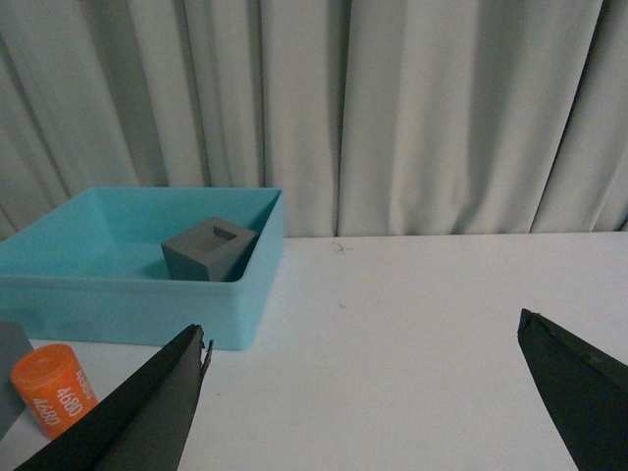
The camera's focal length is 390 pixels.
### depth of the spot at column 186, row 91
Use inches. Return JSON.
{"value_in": 21.3}

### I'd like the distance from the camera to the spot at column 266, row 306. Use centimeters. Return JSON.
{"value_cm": 51.9}

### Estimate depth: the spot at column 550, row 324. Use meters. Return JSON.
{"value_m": 0.091}

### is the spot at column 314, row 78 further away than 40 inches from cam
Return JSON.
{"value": false}

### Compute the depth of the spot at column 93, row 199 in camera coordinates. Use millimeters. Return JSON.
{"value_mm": 624}

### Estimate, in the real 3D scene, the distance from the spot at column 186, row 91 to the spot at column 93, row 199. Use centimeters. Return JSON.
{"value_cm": 24.2}

